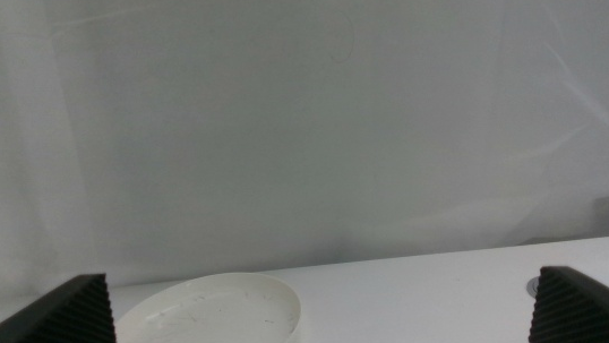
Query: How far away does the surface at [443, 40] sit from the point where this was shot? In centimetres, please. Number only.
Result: 55.0
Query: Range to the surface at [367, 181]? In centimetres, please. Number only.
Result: 59.5
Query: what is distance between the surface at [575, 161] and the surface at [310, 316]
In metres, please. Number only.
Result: 0.363
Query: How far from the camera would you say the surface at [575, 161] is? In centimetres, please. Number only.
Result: 60.5
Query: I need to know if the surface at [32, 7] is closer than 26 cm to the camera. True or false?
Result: false
